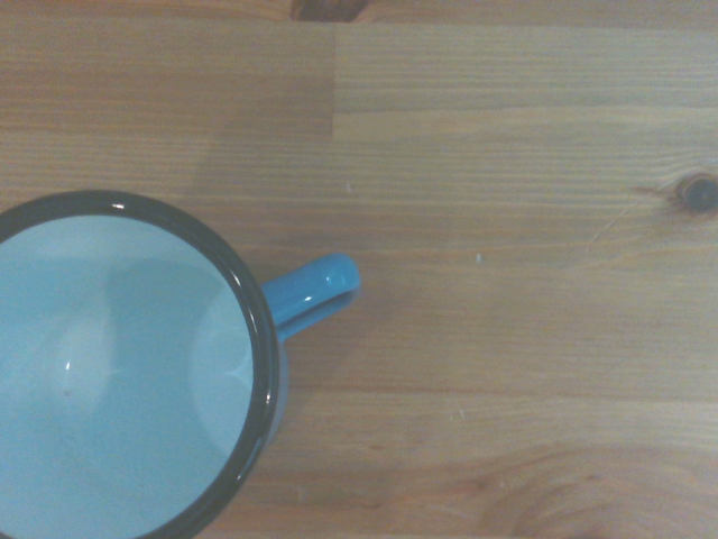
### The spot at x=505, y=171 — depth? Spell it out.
Ten inches.

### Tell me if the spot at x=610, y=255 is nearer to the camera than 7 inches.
No.

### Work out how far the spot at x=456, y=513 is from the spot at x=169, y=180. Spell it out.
Six inches.

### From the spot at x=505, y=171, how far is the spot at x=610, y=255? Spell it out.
Two inches.

